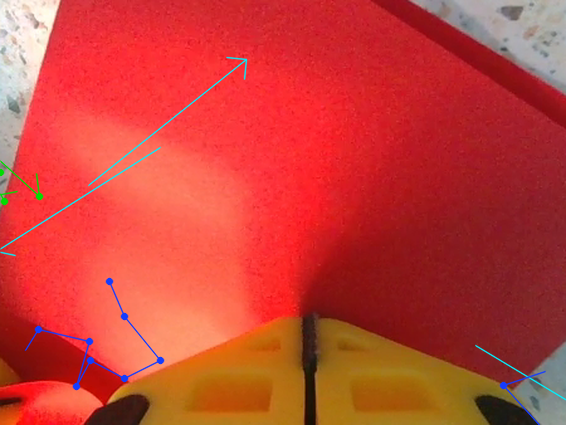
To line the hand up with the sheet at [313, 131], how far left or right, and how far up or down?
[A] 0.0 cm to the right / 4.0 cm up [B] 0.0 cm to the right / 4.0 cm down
A
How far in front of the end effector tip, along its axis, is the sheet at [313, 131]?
0.9 cm
